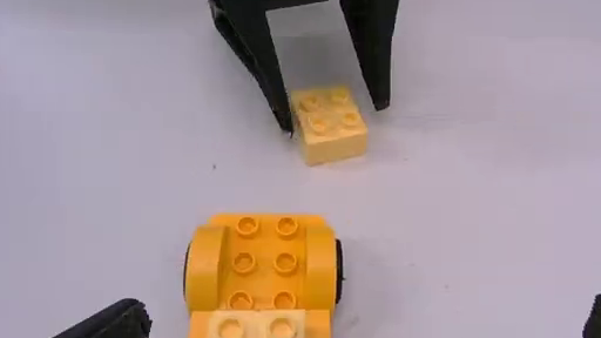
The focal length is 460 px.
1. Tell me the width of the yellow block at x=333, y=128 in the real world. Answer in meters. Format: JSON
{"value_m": 0.032}
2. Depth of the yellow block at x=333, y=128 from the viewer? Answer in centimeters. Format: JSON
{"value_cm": 23.4}
